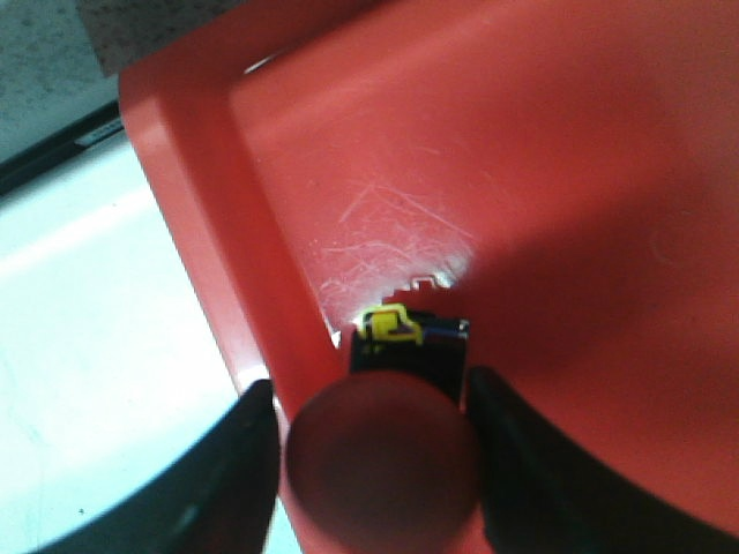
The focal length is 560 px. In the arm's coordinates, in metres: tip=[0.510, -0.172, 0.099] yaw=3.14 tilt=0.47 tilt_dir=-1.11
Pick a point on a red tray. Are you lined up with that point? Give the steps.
Red tray: at (527, 158)
Spot straight below the gripper: (376, 418)
Error right in the picture ≈ 0.036 m
Error up in the picture ≈ 0.065 m
Picture right, in the arm's axes = (cos(yaw), sin(yaw)) = (cos(3.14), sin(3.14)) = (-1.000, 0.002)
Picture up, in the arm's axes = (-sin(yaw), cos(yaw)) = (-0.002, -1.000)
Move = error right · picture right + error up · picture up = 0.036 · (-1.000, 0.002) + 0.065 · (-0.002, -1.000) = (-0.036, -0.065) m
Goal = tip + move = (0.510, -0.172) + (-0.036, -0.065) = (0.474, -0.237) m
Distance to move = √((-0.036)² + (-0.065)²) = 0.074 m
Lined up (within 0.02 m)? 0.074 ≥ 0.02, so no
